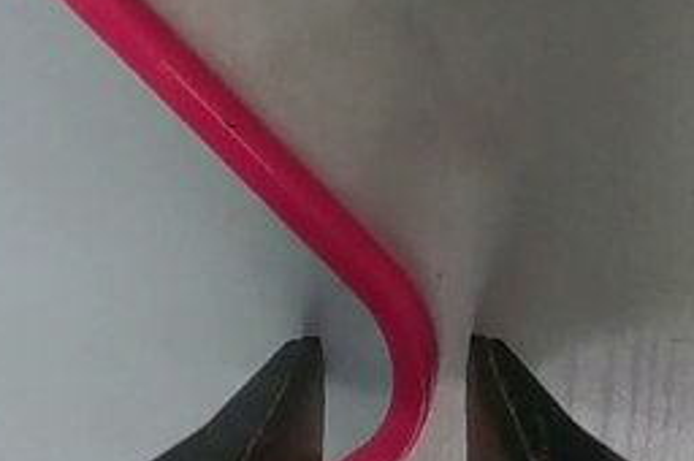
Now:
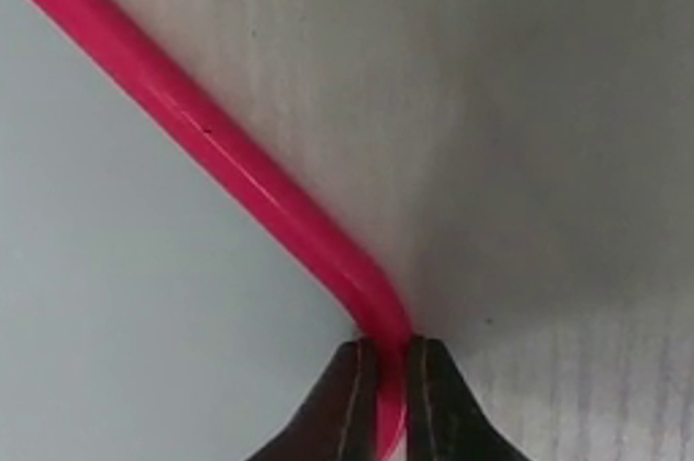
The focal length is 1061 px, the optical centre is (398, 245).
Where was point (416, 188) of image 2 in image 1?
[362, 139]
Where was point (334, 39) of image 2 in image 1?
out of view
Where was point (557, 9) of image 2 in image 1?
out of view
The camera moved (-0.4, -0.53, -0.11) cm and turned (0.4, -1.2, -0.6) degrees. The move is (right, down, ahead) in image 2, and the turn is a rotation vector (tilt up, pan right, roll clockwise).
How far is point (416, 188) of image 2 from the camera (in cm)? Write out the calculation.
Same point in image 1: (362, 139)
Lens distortion: small
Without the rotation = (362, 139) rotated by (-0.4, 1.2, 0.6) degrees = (385, 146)
Disparity in y = 146 − 188 = -42 px
Pixels from centre = 146 − 245 = -99 px
Depth = (focal length × move down − pixels from centre × move ahead) / disparity = (1061 × (-0.53) − (-99) × (-0.11)) / (-42) = (-562.33 − 10.89) / (-42) = -573.22 / (-42) = 13.6 cm
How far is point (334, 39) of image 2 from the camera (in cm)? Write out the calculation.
Same point in image 1: out of view, so can't triangulate
Depth by eye ≈ 13.2 cm
